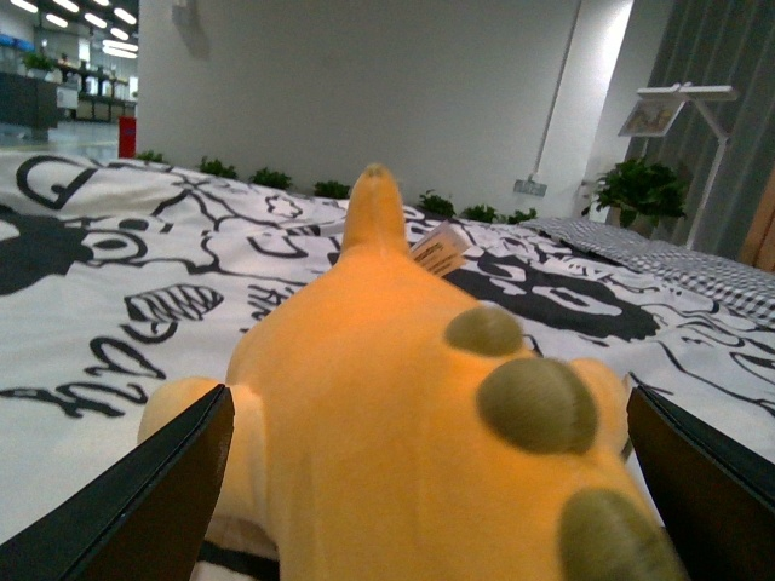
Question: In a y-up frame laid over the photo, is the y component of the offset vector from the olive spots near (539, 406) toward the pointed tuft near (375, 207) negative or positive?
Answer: Positive.

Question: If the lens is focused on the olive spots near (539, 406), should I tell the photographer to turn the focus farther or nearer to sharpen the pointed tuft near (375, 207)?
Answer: Farther.

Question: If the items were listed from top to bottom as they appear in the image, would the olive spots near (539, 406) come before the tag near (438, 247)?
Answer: No.

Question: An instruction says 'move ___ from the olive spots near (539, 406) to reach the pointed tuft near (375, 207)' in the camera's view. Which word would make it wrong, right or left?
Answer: Right.

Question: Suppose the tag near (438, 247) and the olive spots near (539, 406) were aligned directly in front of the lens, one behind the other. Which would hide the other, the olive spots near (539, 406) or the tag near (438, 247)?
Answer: The olive spots.

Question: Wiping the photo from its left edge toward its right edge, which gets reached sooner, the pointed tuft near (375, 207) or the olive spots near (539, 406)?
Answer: The pointed tuft.

